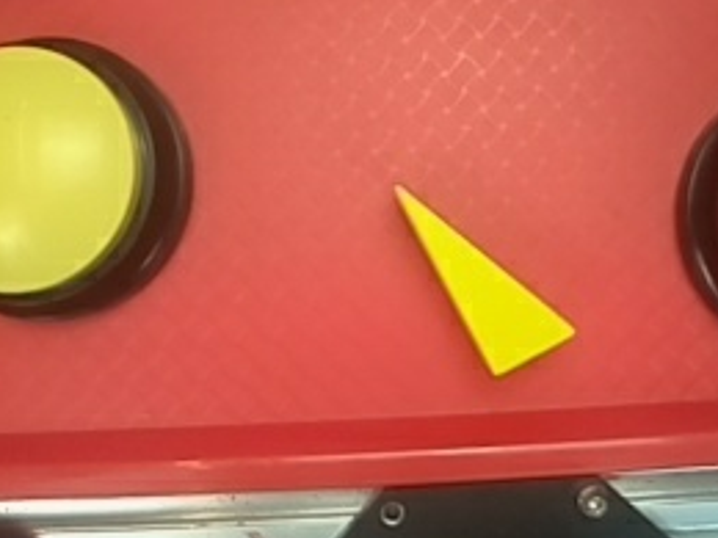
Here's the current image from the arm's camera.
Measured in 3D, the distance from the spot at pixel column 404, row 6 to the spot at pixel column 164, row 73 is 8.0 cm.
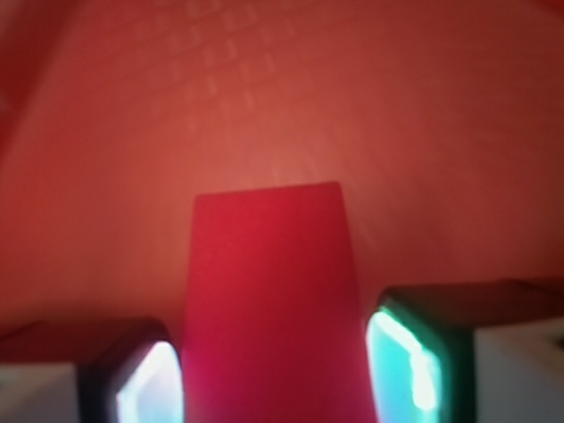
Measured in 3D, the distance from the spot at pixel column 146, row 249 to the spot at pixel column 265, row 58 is 7.2 cm.
